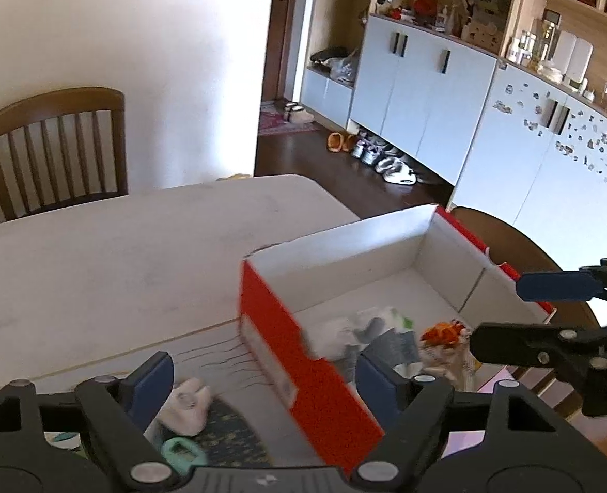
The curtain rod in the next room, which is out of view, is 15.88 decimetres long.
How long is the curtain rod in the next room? 15.88 decimetres.
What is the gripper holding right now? Nothing that can be seen.
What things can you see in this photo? A table, wooden chairs, an open red and white box with crumpled items inside, a pale object and a green ring on the table, white cabinets, shoes on the floor, and dark gripper parts.
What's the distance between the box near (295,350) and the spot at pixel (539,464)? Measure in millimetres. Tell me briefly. Measured point to point, the box near (295,350) and the spot at pixel (539,464) are 259mm apart.
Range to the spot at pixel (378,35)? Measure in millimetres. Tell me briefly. The spot at pixel (378,35) is at a depth of 2221mm.
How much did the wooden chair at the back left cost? The photo can't tell us that.
